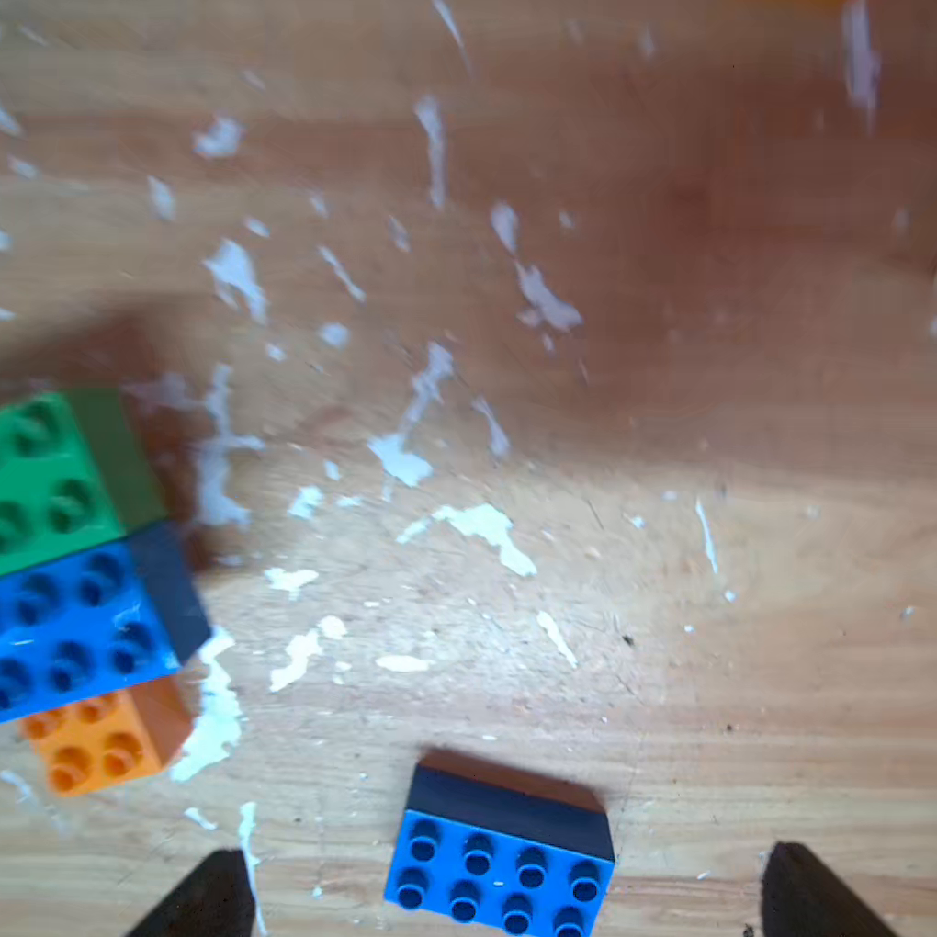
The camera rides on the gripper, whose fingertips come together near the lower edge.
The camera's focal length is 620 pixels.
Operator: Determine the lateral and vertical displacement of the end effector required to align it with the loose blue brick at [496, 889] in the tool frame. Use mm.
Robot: left by 6 mm and down by 84 mm
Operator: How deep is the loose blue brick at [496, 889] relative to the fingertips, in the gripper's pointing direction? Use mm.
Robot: approximately 58 mm
